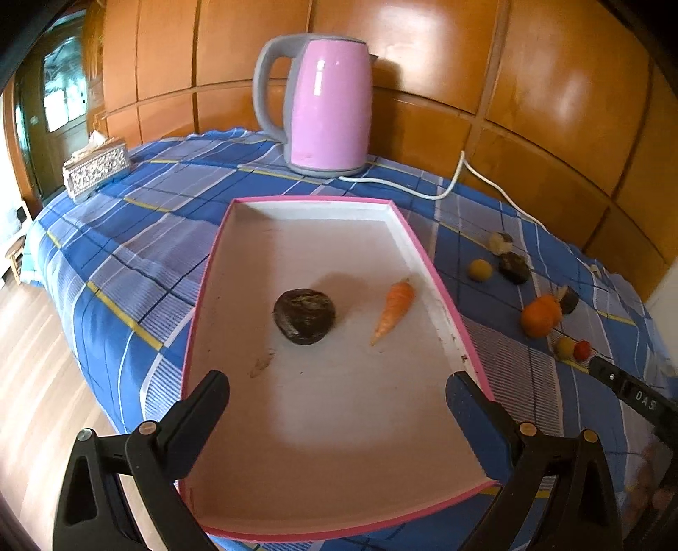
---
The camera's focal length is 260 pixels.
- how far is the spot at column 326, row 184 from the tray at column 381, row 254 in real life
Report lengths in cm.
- The distance is about 17.5 centimeters.
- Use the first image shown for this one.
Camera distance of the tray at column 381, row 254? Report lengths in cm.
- Depth: 26.6 centimeters.
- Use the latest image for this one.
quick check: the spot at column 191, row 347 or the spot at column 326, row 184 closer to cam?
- The spot at column 191, row 347, by the look of it.
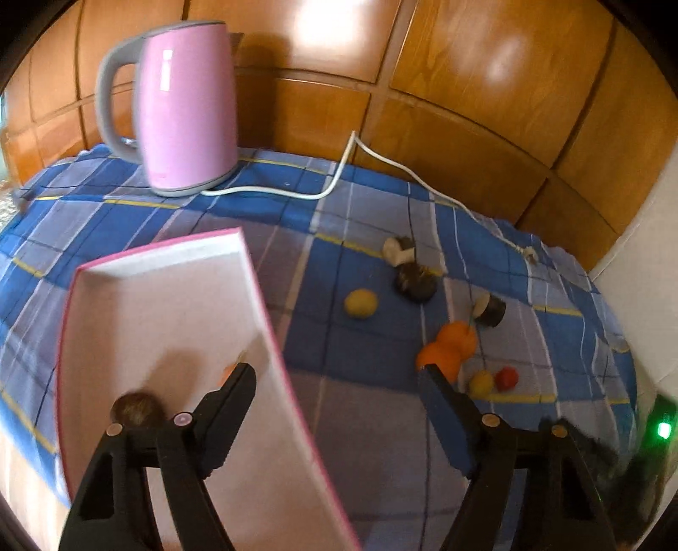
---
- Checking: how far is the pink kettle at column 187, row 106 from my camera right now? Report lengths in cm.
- It's roughly 20.5 centimeters from the lens.
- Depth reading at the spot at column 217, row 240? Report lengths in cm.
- Depth: 22.5 centimeters.
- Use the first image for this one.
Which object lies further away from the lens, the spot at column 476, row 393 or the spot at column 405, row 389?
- the spot at column 405, row 389
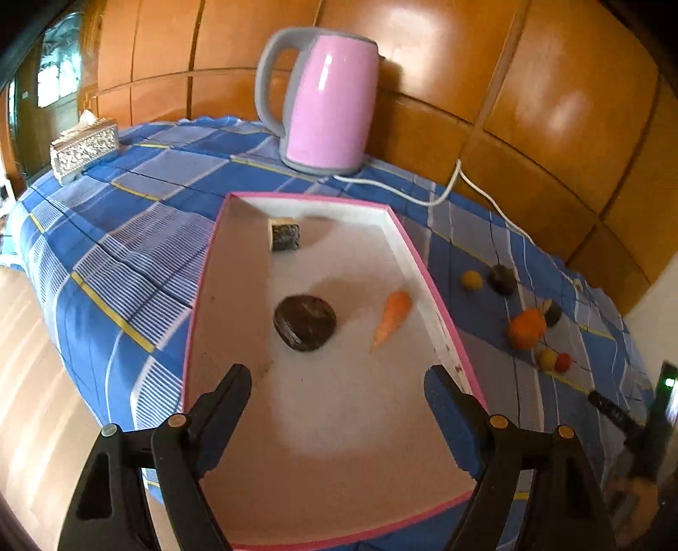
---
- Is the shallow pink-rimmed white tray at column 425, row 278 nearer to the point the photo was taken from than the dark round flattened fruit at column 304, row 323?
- no
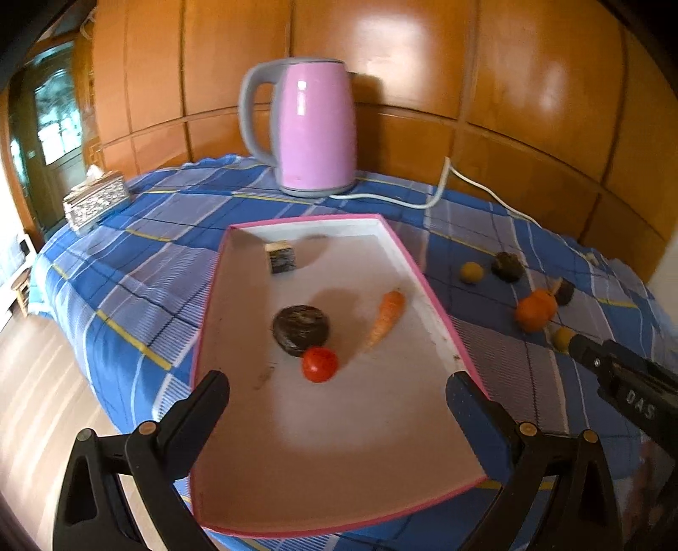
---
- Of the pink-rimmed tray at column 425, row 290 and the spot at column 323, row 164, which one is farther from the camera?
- Probably the spot at column 323, row 164.
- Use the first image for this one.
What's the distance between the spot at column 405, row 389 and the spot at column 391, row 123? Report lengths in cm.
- About 51.7 centimeters.
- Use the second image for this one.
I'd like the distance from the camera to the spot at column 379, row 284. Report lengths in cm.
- Its depth is about 27.2 centimeters.
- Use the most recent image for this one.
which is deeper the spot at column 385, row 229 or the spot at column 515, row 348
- I think the spot at column 385, row 229.
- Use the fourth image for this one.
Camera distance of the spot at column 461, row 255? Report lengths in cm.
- I'd estimate 31.9 centimeters.
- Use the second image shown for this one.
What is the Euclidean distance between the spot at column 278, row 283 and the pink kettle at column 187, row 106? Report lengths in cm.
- ~24.2 centimeters
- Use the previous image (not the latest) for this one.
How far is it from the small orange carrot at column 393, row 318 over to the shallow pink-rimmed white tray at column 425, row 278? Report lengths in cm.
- They're about 5.4 centimeters apart.
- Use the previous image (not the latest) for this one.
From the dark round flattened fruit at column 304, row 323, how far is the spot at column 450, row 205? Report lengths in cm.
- About 39.9 centimeters.
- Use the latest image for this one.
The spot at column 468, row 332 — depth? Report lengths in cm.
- I'd estimate 22.5 centimeters.
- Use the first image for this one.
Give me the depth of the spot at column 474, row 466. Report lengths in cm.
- Estimated at 13.1 centimeters.
